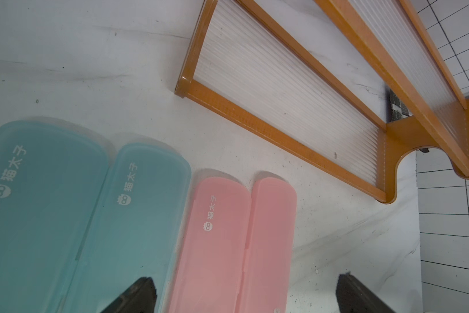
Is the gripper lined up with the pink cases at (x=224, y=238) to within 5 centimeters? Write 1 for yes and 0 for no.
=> 0
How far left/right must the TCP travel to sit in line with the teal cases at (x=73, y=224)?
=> 13 centimeters left
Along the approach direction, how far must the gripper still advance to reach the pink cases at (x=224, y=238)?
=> 11 centimeters
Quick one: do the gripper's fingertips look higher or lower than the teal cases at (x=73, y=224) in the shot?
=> lower
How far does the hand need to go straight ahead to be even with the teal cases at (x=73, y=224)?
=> 6 centimeters
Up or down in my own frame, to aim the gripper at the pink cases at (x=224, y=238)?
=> down
